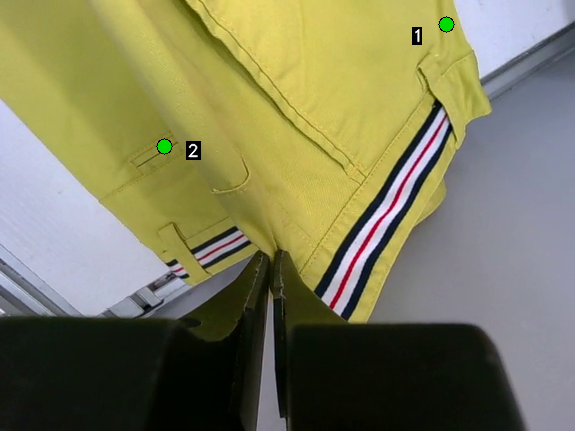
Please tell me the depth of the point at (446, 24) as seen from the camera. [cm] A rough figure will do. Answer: Roughly 24 cm.
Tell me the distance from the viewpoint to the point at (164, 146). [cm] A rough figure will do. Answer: 22 cm, roughly.
